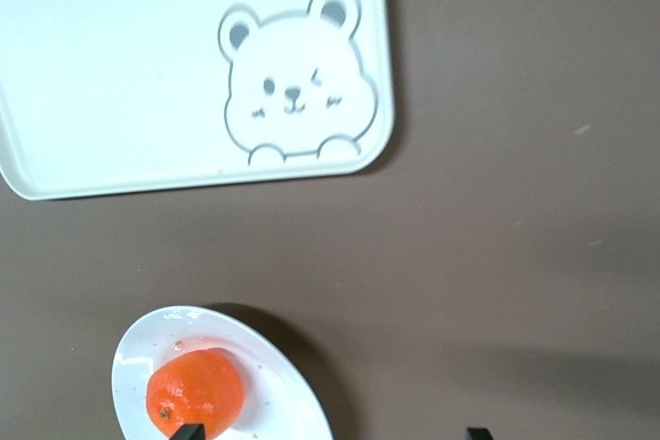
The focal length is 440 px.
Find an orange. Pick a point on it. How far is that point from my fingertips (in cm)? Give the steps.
Where the fingertips would meet: pixel (339, 437), depth ≈ 16.4 cm
Orange: pixel (196, 388), depth ≈ 33.7 cm
Forward = object depth − fingertip depth = 33.7 − 16.4 = 17.3 cm
Right of the fingertips ≈ -12.0 cm
Down from the fingertips ≈ 2.6 cm
Distance = √(forward² + right² + down²) = √(17.3² + (-12.0)² + 2.6²) = 21.2 cm
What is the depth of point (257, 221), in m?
0.332
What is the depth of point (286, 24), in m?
0.280
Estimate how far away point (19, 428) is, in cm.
55.0
